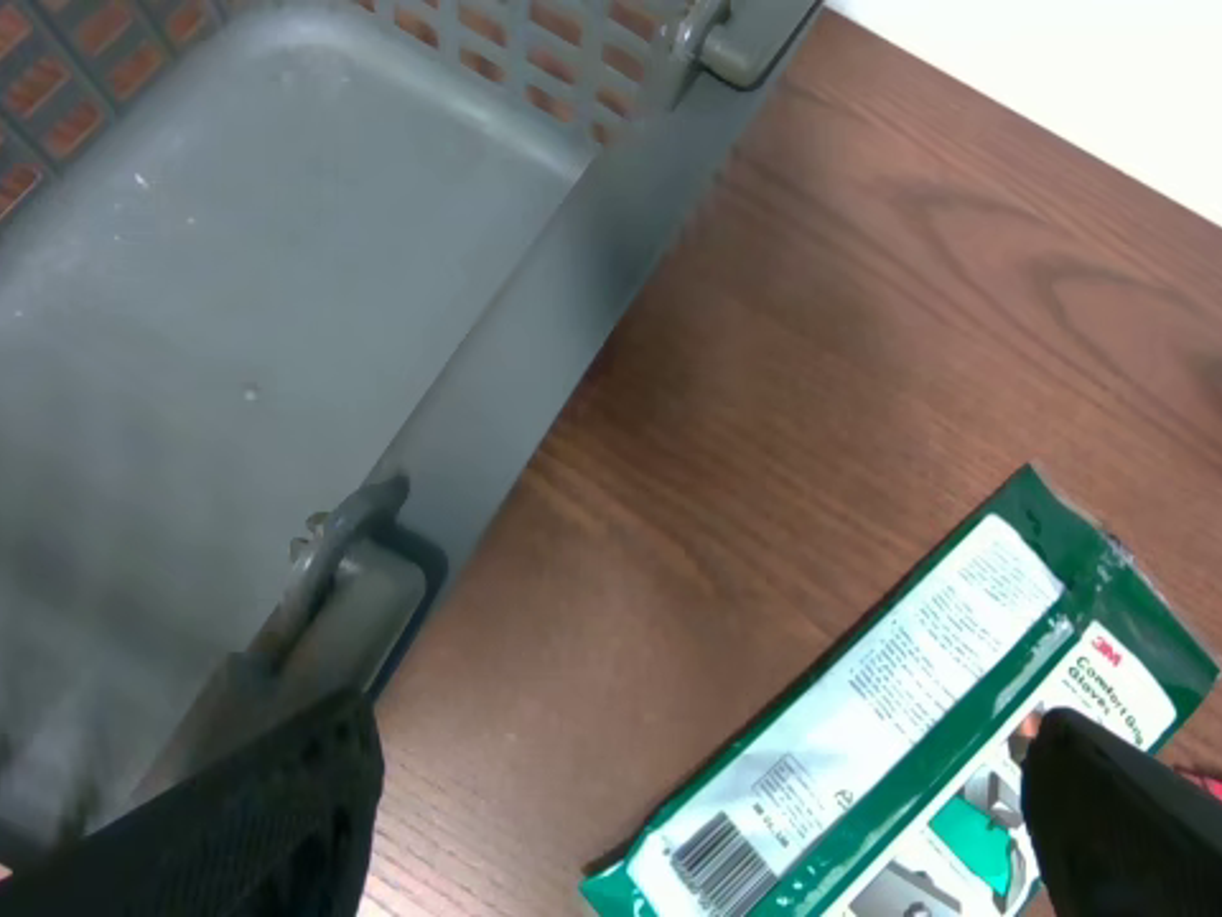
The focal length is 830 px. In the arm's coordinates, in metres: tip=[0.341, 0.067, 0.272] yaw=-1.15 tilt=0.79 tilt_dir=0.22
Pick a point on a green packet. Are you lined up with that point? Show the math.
Green packet: at (846, 816)
Where the gripper would land if lowered vertically: (559, 731)
Gap right in the picture ≈ 0.123 m
Gap up in the picture ≈ -0.033 m
Picture right, in the arm's axes = (cos(yaw), sin(yaw)) = (cos(-1.15), sin(-1.15)) = (0.408, -0.913)
Picture up, in the arm's axes = (-sin(yaw), cos(yaw)) = (0.913, 0.408)
Move = gap right × picture right + gap up × picture up = 0.123 × (0.408, -0.913) + (-0.033) × (0.913, 0.408) = (0.020, -0.126) m
Goal = tip + move = (0.341, 0.067) + (0.020, -0.126) = (0.361, -0.059) m
Distance to move = √(0.020² + (-0.126)²) = 0.128 m
Lined up (within 0.02 m)? 0.128 ≥ 0.02, so no
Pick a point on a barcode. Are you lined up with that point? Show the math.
Barcode: at (721, 867)
Where the gripper would land if lowered vertically: (559, 731)
Gap right in the picture ≈ 0.069 m
Gap up in the picture ≈ -0.053 m
Picture right, in the arm's axes = (cos(yaw), sin(yaw)) = (cos(-1.15), sin(-1.15)) = (0.408, -0.913)
Picture up, in the arm's axes = (-sin(yaw), cos(yaw)) = (0.913, 0.408)
Move = gap right × picture right + gap up × picture up = 0.069 × (0.408, -0.913) + (-0.053) × (0.913, 0.408) = (-0.020, -0.085) m
Goal = tip + move = (0.341, 0.067) + (-0.020, -0.085) = (0.321, -0.018) m
Distance to move = √((-0.020)² + (-0.085)²) = 0.087 m
Lined up (within 0.02 m)? 0.087 ≥ 0.02, so no
